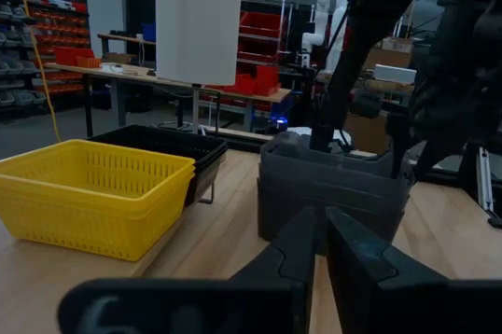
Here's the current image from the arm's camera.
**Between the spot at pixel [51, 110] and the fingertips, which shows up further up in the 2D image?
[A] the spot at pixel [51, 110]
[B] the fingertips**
A

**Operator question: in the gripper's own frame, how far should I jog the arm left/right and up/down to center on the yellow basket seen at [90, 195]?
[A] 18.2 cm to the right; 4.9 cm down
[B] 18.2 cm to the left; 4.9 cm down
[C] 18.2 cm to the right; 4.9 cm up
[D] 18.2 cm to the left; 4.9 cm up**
B

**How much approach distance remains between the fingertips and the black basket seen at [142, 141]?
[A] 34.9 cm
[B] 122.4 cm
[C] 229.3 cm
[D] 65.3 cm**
A

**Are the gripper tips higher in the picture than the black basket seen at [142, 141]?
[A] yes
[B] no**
B

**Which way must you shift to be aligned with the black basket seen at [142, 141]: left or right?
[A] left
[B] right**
A

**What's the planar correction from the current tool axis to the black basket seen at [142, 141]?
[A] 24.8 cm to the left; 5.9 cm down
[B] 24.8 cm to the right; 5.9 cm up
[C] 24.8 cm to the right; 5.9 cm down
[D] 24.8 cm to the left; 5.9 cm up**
A

